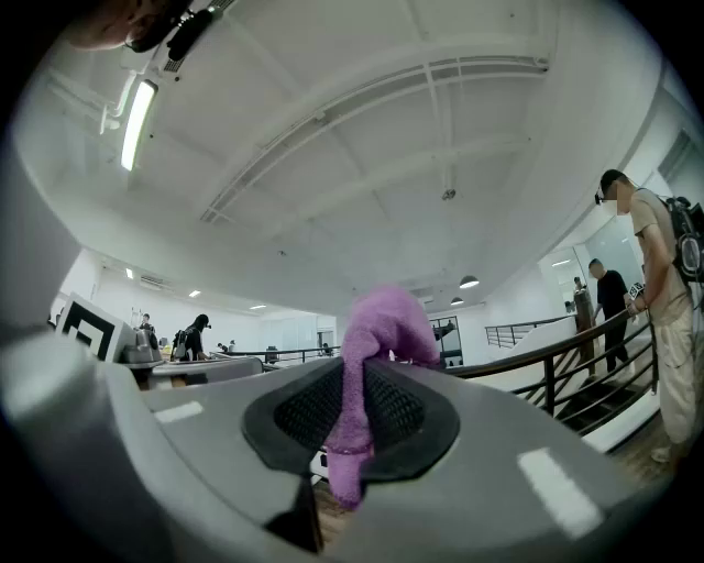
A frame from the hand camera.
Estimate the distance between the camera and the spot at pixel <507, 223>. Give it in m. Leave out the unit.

2.82

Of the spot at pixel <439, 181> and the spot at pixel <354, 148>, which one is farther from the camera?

spot at pixel <439, 181>

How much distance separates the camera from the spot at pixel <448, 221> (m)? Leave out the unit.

3.42

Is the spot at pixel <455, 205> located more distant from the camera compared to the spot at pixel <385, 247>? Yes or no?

no

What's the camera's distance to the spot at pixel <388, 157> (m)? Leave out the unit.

2.02

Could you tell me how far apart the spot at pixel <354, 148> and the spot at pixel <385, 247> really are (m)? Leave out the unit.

2.77

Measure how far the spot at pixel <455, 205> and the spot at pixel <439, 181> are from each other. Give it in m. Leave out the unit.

0.79

